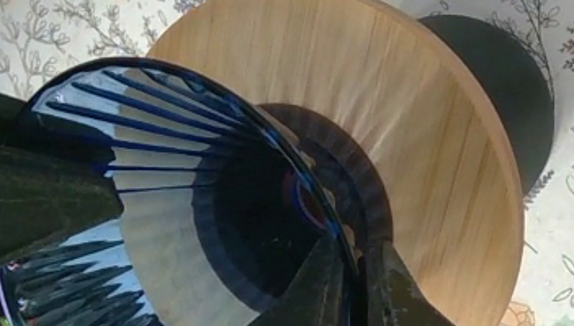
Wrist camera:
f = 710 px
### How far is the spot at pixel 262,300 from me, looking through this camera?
Its depth is about 20.2cm.

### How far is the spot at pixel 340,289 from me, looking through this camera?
Its depth is about 11.3cm.

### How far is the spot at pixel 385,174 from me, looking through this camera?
Its depth is about 16.8cm.

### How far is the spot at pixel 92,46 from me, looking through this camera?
Its depth is about 40.4cm.

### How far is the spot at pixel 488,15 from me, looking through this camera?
Its depth is about 28.7cm.

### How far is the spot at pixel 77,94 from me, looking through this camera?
Its depth is about 15.2cm.

